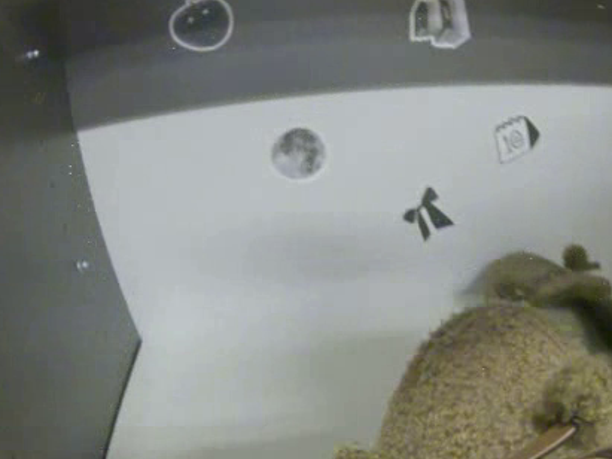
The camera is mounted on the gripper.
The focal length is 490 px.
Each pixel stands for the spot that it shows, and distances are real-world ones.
Input: What's the spatial distance between the spot at pixel (370, 228) and the spot at pixel (440, 15)?
Output: Looks like 19.0 cm.
Input: What's the spatial distance between the spot at pixel (521, 224) and the spot at pixel (52, 300)?
Output: Looks like 36.5 cm.
Input: What's the spatial distance between the spot at pixel (151, 164) and the spot at pixel (131, 163)?
Output: Looks like 1.5 cm.
Input: Work out which of the spot at pixel (103, 297) and the spot at pixel (52, 300) is closer to the camera.
Output: Should be the spot at pixel (52, 300).
Input: How far is the spot at pixel (440, 15) from where the picture was taken?
Output: Around 29.6 cm.
